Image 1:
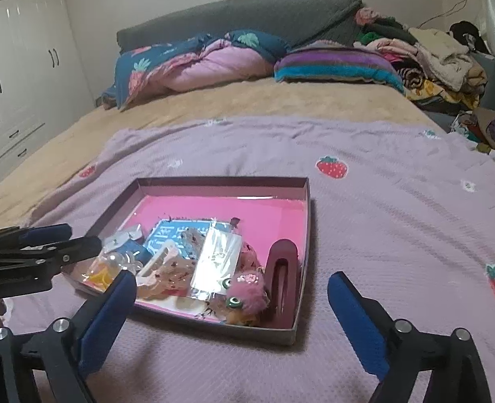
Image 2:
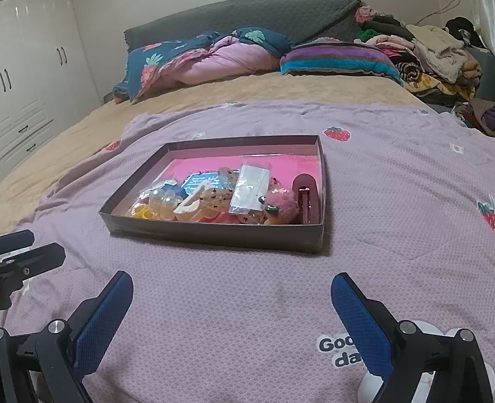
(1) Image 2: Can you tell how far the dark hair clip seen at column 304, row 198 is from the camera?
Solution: ~293 mm
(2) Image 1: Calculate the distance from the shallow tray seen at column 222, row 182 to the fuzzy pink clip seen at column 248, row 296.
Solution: ~220 mm
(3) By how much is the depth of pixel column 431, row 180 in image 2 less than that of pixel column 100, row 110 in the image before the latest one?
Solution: 1095 mm
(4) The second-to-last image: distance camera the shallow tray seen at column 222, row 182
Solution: ~384 mm
